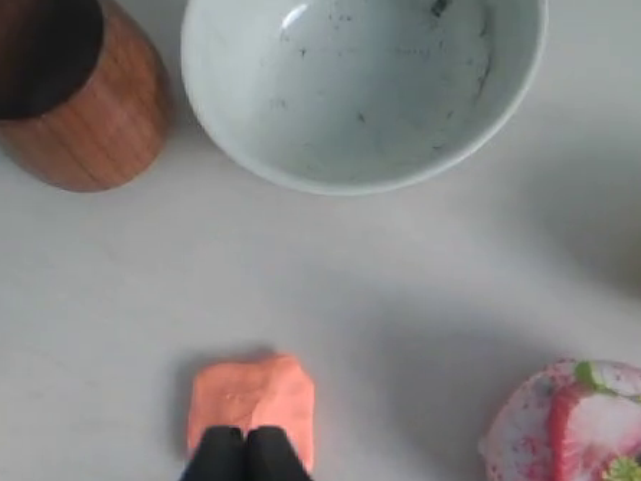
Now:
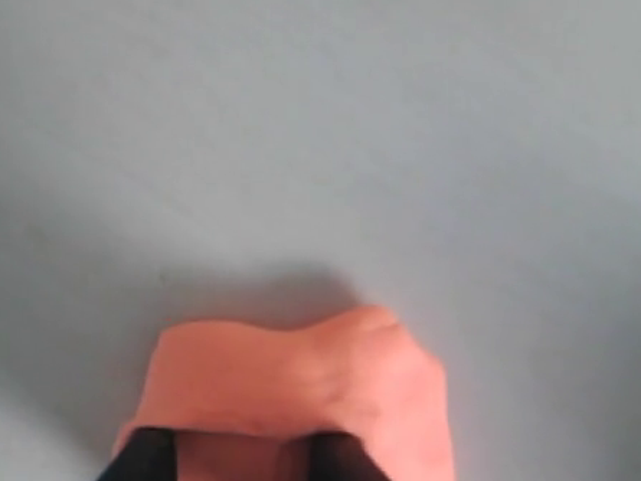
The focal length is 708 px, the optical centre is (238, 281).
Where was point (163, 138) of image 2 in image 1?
[193, 274]
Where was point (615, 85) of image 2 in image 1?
[372, 238]
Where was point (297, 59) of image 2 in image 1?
[246, 238]
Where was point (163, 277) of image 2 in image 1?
[194, 333]
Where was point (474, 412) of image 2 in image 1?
[335, 383]
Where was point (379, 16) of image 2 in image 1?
[277, 220]
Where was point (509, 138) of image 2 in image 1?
[334, 262]
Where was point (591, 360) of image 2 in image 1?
[382, 354]
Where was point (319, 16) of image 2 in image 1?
[254, 222]
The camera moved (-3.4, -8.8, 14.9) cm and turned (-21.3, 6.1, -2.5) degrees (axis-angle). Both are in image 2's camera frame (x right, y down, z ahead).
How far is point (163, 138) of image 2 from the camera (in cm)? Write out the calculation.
Match in image 1: (193, 274)
Lens distortion: small
With the camera's turn undone = (193, 274) rotated by (21.3, -6.1, 2.5) degrees = (116, -9)
Disparity in y = -9 - 138 = -147 px
Pixels from centre = -9 - 281 = -290 px
Depth = (focal length × move down - pixels from centre × move ahead) / disparity = (708 × (-8.8) - (-290) × 14.9) / (-147) = (-6230.4 - (-4321)) / (-147) = -1909.4 / (-147) = 13.0 cm
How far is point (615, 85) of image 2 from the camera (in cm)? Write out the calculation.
Match in image 1: (372, 238)
Lens distortion: small
With the camera's turn undone = (372, 238) rotated by (21.3, -6.1, 2.5) degrees = (311, -38)
Disparity in x = 311 - 615 = -304 px
Pixels from centre = 311 - 238 = 73 px
Depth = (focal length × move right - pixels from centre × move ahead) / disparity = (708 × (-3.4) - 73 × 14.9) / (-304) = (-2407.2 - 1087.7) / (-304) = -3494.9 / (-304) = 11.5 cm
